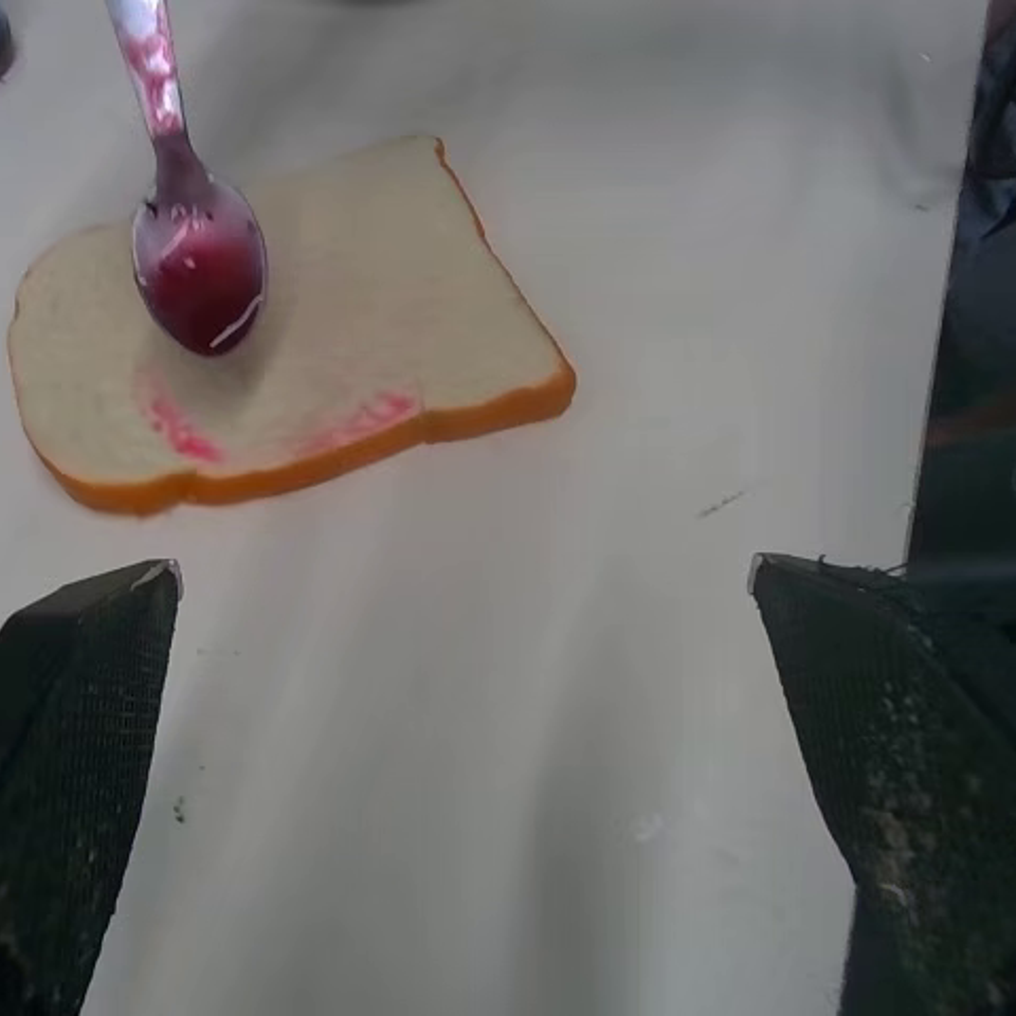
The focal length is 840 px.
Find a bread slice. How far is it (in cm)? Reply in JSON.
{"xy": [392, 339], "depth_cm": 22.1}
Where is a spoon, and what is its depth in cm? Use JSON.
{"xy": [200, 259], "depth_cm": 17.8}
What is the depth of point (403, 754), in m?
0.17
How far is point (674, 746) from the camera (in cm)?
17.3
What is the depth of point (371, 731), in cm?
17.6
